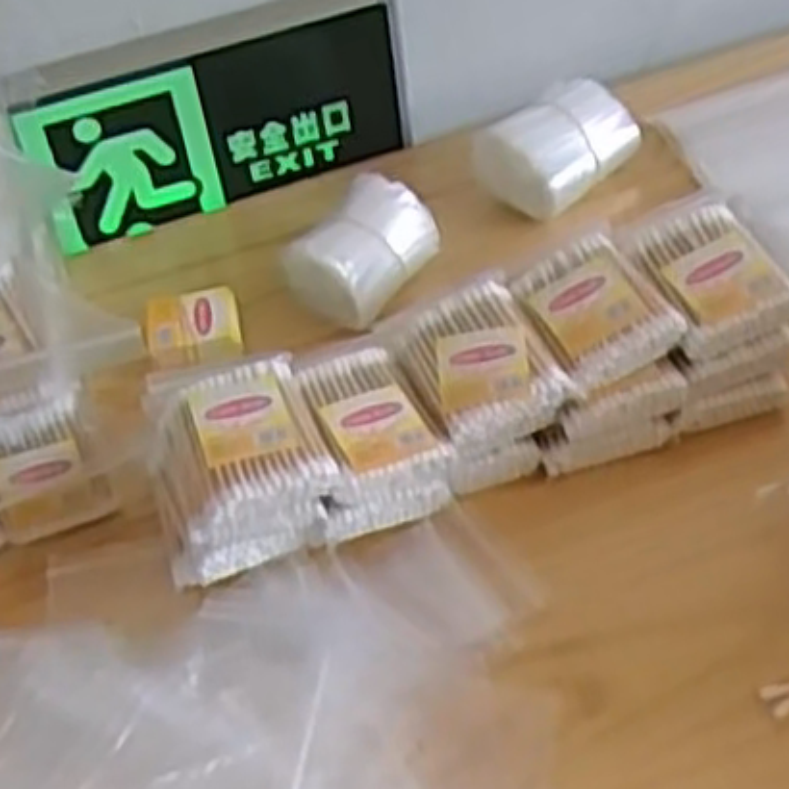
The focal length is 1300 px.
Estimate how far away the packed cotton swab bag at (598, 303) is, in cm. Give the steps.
Endpoints: (558, 248), (641, 368)
True size ~ 6.6 cm
Apparent size = sqrt((641 - 558)**2 + (368 - 248)**2) = 146 px
Depth = focal length * true size / apparent size = 1300 * 6.6 / 146 = 58.8 cm
